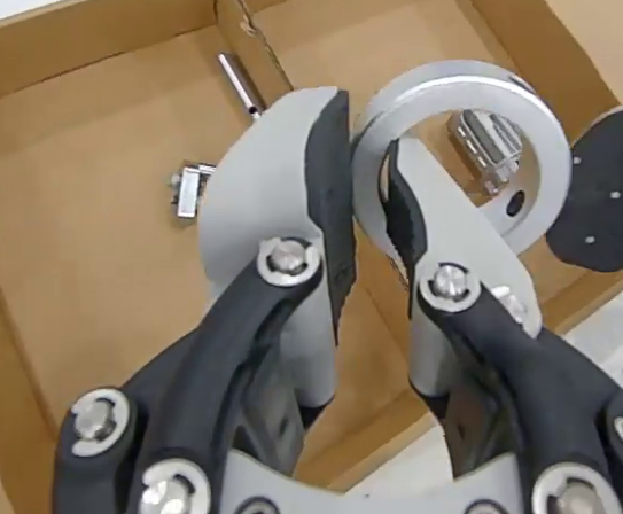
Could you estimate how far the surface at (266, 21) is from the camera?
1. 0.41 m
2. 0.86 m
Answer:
1
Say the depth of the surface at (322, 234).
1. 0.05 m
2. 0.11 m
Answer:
2
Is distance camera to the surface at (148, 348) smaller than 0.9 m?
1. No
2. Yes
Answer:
2
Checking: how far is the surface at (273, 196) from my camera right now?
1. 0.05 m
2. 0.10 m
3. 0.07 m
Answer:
2
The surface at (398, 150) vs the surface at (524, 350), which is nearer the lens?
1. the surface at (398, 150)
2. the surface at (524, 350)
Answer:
2
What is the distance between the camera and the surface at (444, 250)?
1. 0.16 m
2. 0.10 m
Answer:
2
